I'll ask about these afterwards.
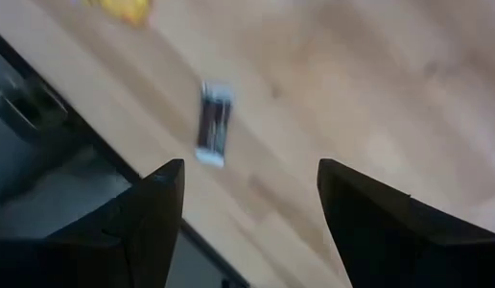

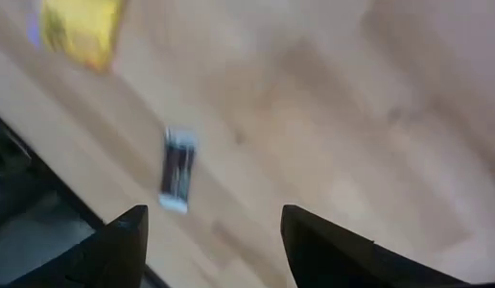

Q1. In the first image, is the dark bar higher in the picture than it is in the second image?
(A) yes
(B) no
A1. A

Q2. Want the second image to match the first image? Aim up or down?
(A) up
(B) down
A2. B

